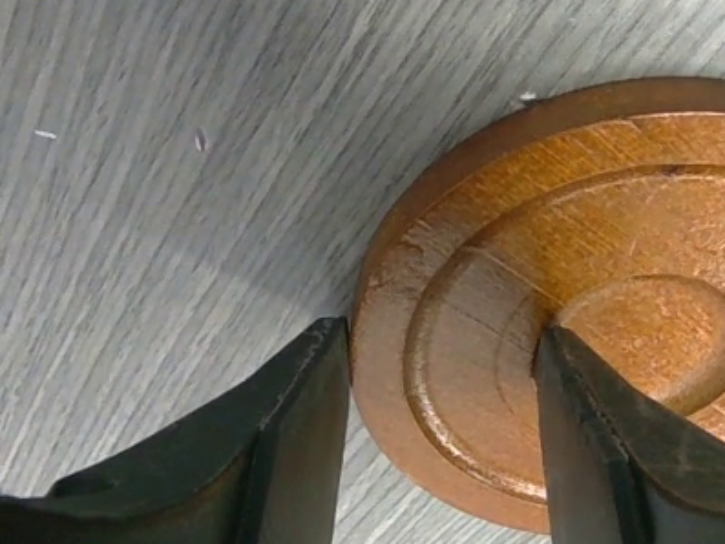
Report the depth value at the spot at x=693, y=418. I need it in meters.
Approx. 0.154 m

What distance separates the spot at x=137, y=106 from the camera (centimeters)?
Approx. 12.9 cm

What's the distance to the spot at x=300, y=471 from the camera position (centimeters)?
Approx. 10.6 cm

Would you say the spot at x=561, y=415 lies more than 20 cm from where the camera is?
No

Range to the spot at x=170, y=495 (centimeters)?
Approx. 7.1 cm

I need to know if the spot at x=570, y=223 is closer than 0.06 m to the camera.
No

